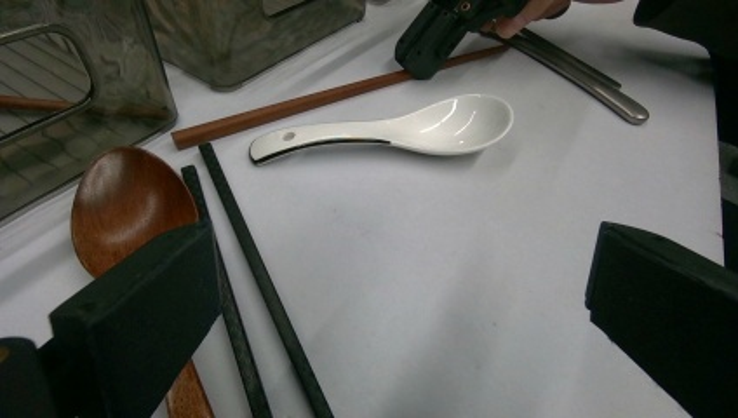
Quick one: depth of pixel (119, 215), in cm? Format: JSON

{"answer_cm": 14.1}

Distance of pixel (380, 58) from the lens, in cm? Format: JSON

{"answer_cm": 26.2}

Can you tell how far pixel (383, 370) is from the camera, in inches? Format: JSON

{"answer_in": 5.1}

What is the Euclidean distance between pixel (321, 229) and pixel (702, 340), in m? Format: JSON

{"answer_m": 0.128}

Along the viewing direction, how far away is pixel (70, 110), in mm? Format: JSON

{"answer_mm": 146}

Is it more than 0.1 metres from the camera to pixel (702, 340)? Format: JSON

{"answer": false}

